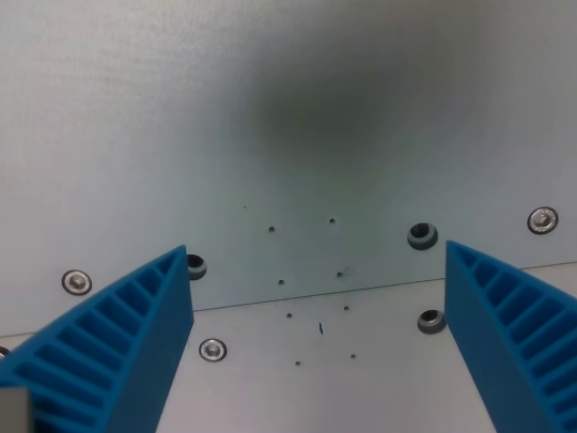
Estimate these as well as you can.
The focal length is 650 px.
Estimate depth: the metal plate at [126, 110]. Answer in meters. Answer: 0.359
